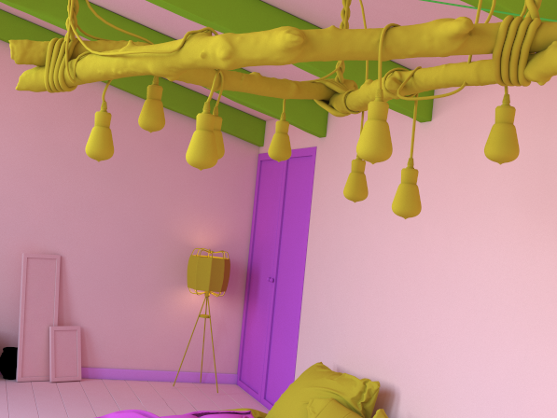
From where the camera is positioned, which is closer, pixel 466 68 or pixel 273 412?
pixel 466 68

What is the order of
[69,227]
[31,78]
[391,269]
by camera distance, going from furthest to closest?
[69,227], [391,269], [31,78]

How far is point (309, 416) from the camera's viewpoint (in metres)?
5.82

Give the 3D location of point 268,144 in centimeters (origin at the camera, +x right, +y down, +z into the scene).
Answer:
(-11, -70, 897)

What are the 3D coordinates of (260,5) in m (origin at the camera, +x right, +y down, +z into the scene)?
(-0.12, -1.32, 5.33)

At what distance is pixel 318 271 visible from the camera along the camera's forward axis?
7.35m

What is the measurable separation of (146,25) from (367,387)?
344 centimetres

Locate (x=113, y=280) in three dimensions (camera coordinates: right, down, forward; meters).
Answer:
(-1.76, 0.76, 8.72)

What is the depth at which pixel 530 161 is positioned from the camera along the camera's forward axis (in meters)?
4.72

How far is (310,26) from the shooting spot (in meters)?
5.45

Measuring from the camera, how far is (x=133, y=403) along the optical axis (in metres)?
7.78

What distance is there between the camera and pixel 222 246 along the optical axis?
9125mm

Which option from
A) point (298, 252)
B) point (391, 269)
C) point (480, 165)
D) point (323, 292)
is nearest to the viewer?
point (480, 165)

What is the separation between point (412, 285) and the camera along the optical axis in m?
5.80

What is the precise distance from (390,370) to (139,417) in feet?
5.90

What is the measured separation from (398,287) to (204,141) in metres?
3.69

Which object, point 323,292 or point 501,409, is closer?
point 501,409

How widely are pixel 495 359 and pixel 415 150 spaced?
66.7 inches

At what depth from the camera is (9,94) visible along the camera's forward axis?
27.3ft

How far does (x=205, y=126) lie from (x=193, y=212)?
6.49 m

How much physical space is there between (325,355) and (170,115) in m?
3.30

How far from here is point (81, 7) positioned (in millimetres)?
6717

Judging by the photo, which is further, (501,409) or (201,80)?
(501,409)
